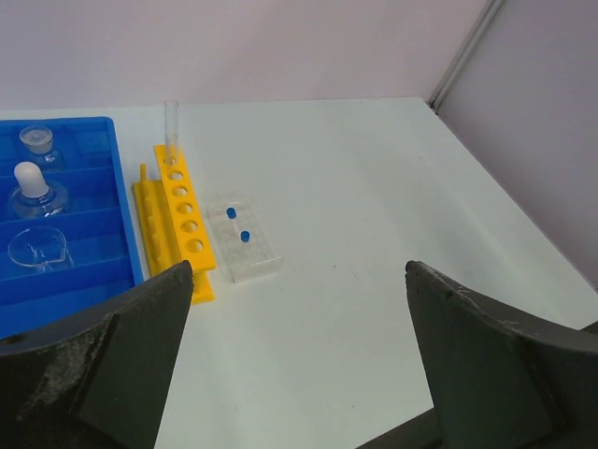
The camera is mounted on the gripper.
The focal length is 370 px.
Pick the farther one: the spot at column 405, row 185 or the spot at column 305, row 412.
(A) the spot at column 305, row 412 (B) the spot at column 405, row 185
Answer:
B
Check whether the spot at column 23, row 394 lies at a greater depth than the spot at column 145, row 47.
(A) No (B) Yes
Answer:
A
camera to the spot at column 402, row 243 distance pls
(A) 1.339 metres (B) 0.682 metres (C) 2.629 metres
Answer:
B
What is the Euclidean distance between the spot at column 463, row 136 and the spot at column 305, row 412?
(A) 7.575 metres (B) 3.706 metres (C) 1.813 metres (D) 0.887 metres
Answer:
D
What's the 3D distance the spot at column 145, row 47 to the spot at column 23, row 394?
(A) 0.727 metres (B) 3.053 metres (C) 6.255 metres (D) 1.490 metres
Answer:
A
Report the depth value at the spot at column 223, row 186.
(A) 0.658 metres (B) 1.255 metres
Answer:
A
